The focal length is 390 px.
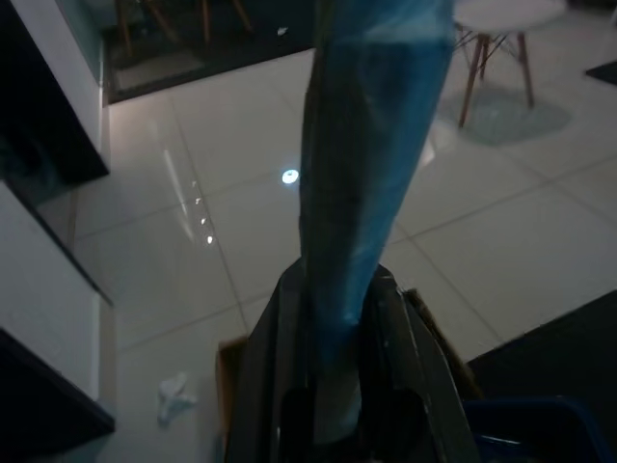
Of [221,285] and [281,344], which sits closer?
[281,344]

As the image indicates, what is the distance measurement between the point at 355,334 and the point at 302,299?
1.4 cm

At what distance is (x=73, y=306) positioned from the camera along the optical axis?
2.725 feet

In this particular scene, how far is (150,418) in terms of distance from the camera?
32.21 inches

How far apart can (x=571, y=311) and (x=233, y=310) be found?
31.19 inches

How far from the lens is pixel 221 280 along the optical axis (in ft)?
3.420

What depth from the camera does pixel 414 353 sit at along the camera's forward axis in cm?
6.7

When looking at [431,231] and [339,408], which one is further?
[431,231]

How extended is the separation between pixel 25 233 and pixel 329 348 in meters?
0.892

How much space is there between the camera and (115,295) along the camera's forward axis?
1041 mm

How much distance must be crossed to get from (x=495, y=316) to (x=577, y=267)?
26.6 cm

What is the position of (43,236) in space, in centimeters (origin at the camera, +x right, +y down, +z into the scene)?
(-57.1, 0.6, 82.2)

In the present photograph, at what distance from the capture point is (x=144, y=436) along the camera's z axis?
79.8cm

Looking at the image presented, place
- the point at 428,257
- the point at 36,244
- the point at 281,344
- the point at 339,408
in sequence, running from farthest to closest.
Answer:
1. the point at 428,257
2. the point at 36,244
3. the point at 339,408
4. the point at 281,344

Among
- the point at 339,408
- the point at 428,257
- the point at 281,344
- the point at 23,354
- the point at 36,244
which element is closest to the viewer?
the point at 281,344

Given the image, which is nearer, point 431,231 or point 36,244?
point 36,244

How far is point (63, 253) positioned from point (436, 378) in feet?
3.271

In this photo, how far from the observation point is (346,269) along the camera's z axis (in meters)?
0.064

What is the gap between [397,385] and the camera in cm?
6.3

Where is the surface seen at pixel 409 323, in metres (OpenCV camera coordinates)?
(0.018, 0.017, 0.072)

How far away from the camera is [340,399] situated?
0.279ft

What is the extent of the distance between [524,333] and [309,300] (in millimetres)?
938

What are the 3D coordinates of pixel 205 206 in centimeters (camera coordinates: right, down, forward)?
(-33.9, -8.7, 126.1)
